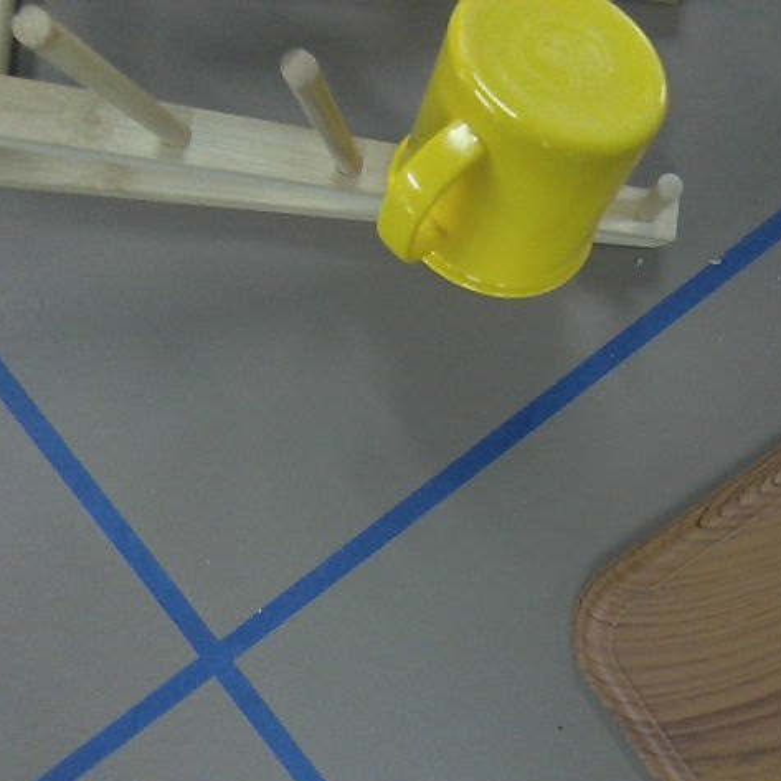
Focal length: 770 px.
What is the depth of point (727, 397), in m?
0.318
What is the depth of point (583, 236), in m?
0.244
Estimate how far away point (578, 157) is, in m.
0.205
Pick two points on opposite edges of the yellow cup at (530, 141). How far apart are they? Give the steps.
Actual size ≈ 6.4 cm
Endpoints: (425, 98), (625, 180)
Size in the image = sqrt((625 - 425)^2 + (180 - 98)^2) = 216 px
